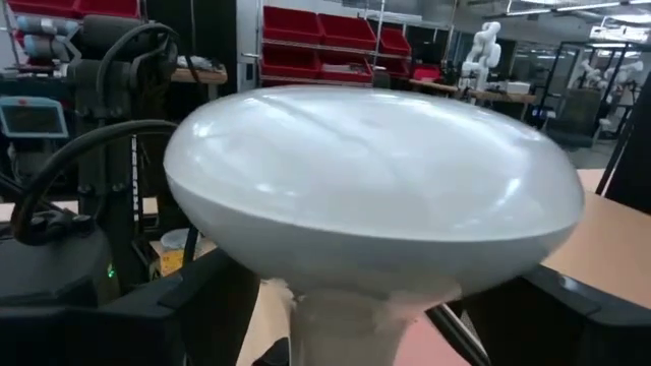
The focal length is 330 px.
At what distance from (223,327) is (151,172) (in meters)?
0.521

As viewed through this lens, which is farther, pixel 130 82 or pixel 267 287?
pixel 267 287

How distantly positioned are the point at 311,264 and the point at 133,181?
27.1 centimetres

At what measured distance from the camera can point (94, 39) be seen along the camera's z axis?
0.296 m

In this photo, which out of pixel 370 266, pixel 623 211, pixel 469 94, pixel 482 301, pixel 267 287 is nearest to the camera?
pixel 370 266

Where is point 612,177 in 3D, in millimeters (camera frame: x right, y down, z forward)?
(892, -21, 1018)

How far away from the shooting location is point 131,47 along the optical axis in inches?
11.86

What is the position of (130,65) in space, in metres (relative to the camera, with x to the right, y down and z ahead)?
(-0.168, -0.101, 0.279)

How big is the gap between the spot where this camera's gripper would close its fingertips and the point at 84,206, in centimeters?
25.6

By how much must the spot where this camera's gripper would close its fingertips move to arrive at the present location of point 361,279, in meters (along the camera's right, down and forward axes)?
(-0.004, -0.002, -0.051)

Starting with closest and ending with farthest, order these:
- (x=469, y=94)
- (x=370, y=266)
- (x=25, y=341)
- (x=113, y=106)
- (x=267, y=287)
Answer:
(x=25, y=341) < (x=370, y=266) < (x=113, y=106) < (x=267, y=287) < (x=469, y=94)

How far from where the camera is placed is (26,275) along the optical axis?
18.1cm

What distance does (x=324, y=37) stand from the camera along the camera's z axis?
315.9cm

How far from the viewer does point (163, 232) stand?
569 millimetres

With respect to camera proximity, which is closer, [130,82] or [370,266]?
[370,266]

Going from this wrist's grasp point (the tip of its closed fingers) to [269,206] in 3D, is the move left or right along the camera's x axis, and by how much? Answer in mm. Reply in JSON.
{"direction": "left", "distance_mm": 21}

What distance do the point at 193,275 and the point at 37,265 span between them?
7.21 inches

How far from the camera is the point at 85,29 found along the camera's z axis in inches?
11.61

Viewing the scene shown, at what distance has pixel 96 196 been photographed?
0.264 meters

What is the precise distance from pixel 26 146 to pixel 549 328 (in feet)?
8.947

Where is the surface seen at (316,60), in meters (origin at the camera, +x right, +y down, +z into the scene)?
(-0.100, -1.210, 3.219)

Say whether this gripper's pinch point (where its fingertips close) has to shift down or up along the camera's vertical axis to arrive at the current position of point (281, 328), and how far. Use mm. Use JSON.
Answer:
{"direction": "down", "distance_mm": 170}

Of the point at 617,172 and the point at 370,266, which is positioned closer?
the point at 370,266

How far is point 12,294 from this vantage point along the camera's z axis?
0.552 feet

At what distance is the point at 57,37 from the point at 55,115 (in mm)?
445

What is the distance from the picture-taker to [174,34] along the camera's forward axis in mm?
341

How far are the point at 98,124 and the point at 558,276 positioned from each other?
0.311m
